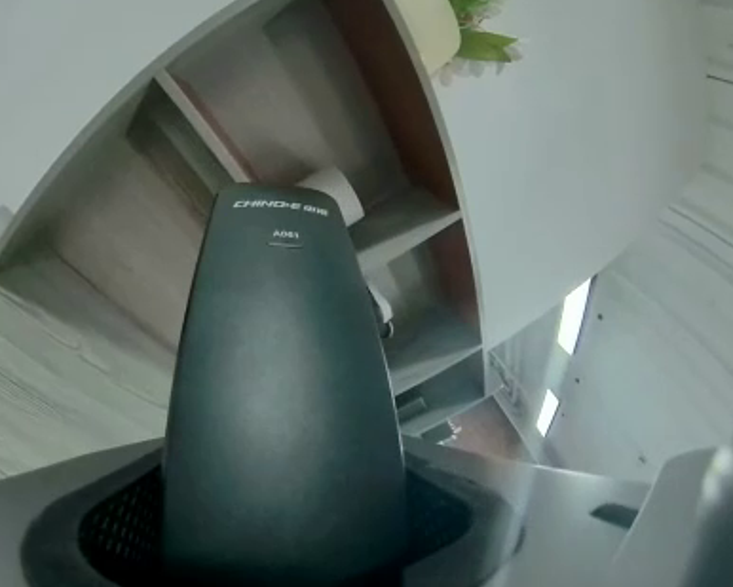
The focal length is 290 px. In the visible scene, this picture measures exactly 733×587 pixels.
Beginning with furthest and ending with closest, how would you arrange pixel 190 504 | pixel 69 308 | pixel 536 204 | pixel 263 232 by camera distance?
pixel 536 204, pixel 69 308, pixel 263 232, pixel 190 504

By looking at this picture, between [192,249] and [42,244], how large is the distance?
0.844ft

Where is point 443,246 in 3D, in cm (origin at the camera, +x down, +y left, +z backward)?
(-7.9, -13.1, -49.9)

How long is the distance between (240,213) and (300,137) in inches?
12.93

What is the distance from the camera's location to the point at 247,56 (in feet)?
0.913

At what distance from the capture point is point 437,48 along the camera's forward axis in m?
0.277

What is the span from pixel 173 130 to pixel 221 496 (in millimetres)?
402

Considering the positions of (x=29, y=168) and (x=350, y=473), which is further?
(x=29, y=168)

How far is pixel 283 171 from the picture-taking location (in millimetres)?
383

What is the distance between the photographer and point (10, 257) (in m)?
0.184

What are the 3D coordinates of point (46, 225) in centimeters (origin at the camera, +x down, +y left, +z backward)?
(-10.9, 46.1, -24.6)

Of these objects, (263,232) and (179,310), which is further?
(179,310)

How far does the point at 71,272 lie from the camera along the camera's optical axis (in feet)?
0.979

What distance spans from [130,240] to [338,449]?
451mm

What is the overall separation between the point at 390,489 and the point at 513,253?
72.6 centimetres

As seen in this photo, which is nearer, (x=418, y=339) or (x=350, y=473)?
(x=350, y=473)

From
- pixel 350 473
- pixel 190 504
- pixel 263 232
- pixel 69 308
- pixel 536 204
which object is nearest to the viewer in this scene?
pixel 190 504

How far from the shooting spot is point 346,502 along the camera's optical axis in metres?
0.071

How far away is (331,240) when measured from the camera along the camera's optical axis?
0.109 meters

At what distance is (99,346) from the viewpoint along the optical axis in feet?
0.996

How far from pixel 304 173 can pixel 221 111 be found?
147 millimetres

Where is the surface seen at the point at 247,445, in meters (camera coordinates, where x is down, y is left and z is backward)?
(0.043, 0.031, -0.069)

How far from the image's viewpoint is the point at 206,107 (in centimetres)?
28.6
